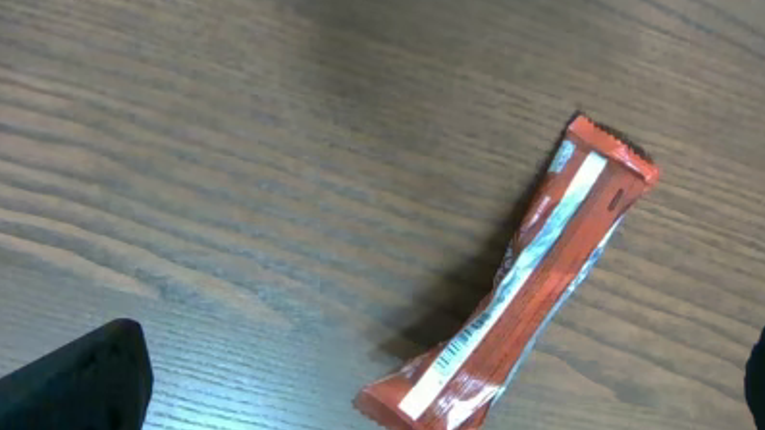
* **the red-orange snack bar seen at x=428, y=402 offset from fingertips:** left 7 millimetres; down 139 millimetres; forward 111 millimetres
